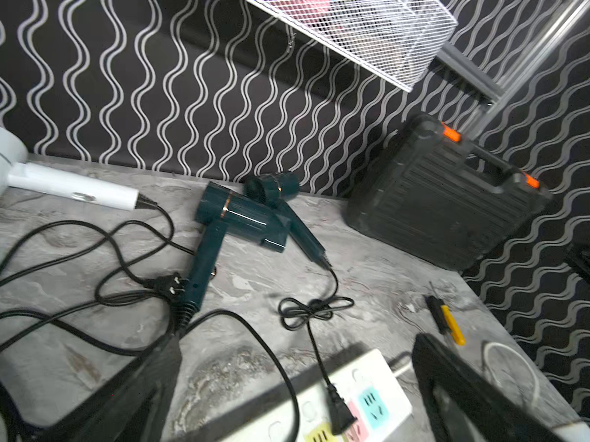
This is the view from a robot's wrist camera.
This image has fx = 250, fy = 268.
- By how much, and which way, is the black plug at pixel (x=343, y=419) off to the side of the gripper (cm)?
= right 4.9
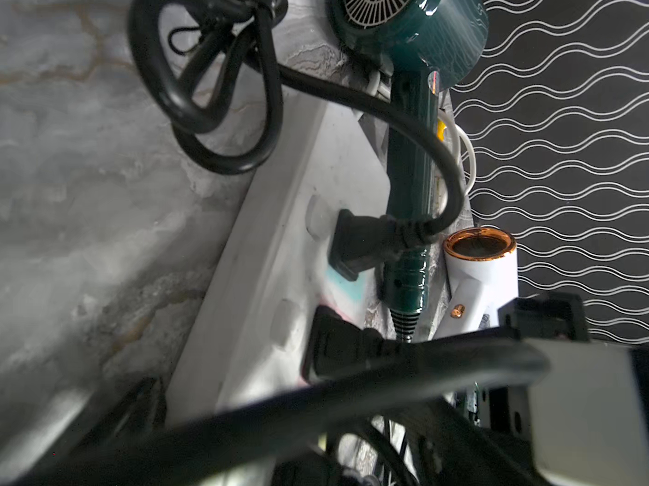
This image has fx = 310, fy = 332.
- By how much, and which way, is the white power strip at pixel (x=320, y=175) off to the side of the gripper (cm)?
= right 1.5
